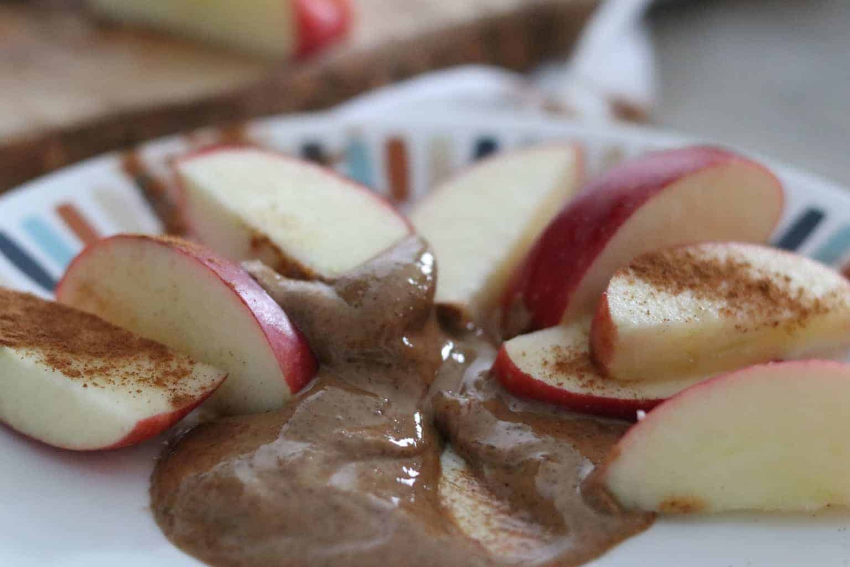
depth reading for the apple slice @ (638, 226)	286 millimeters
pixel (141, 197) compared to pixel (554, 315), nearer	Pixel (554, 315)
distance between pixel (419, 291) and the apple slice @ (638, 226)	50 millimeters
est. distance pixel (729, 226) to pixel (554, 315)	46 millimeters
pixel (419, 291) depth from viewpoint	275 millimeters
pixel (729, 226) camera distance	297 millimeters
